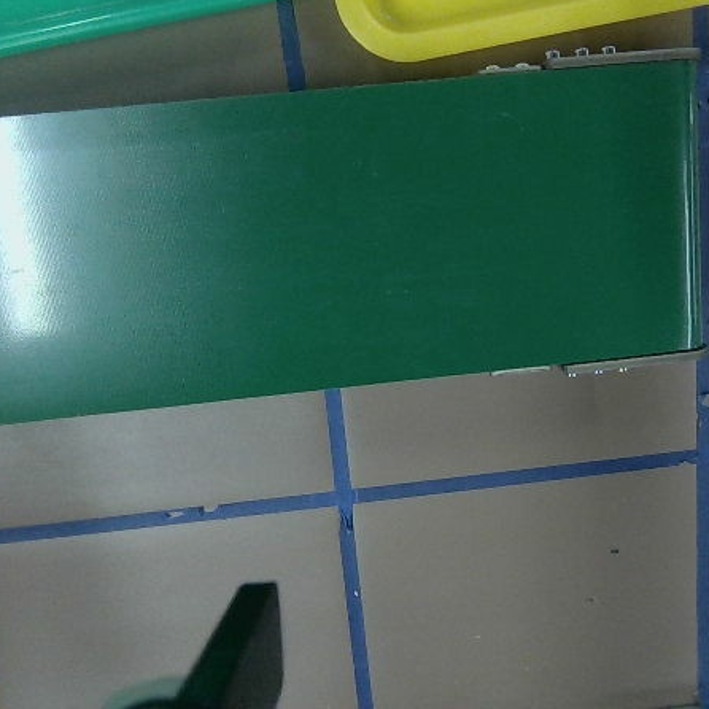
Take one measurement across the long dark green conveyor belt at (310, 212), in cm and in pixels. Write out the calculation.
Actual size ≈ 14.6 cm
Endpoints: (300, 93), (326, 386)
Size in pixels = sqrt((326 - 300)^2 + (386 - 93)^2) = 294 px
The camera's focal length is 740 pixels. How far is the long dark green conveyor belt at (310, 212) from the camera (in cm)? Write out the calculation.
Distance from the camera = focal length * actual size / size in pixels = 740 * 14.6 / 294 = 36.7 cm
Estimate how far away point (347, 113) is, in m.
0.359
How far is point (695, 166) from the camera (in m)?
0.381
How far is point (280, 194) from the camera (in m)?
0.364
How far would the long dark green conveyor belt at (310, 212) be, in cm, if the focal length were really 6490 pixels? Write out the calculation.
Distance from the camera = focal length * actual size / size in pixels = 6490 * 14.6 / 294 = 322.3 cm
